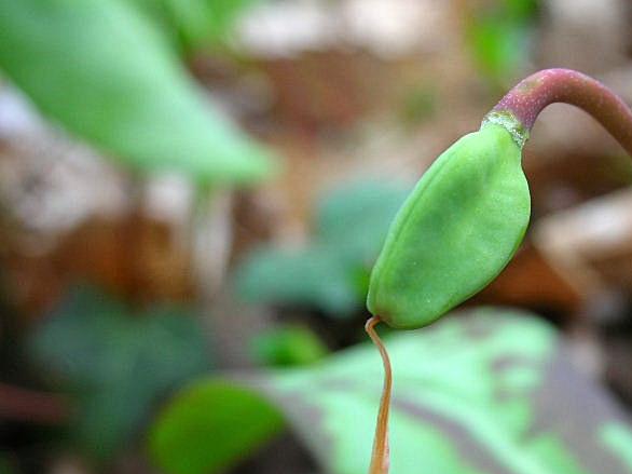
To grasp the seed pod, what opening width is needed?
Answer: 0.007 meters
To grasp the green leaf near (117,362), what opening width is needed?
Answer: 0.021 meters
So how long's the seed pod?
Answer: 0.014 meters
Depth comparison between the seed pod and the green leaf near (117,362): which is farther?
(a) the green leaf (b) the seed pod
Answer: a
